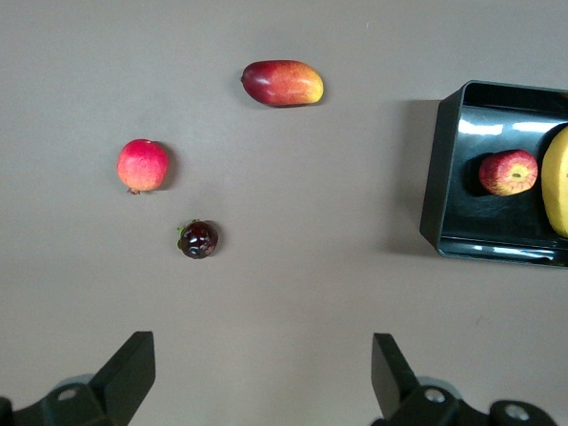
The distance from the camera to pixel column 64, row 78 is 59.1 centimetres.
Pixel column 338, row 309 is at a depth of 64.5 centimetres.
The camera sees pixel column 14, row 209 at a depth of 62.9 centimetres.
The photo places pixel column 213, row 219 at a depth of 62.4 centimetres.
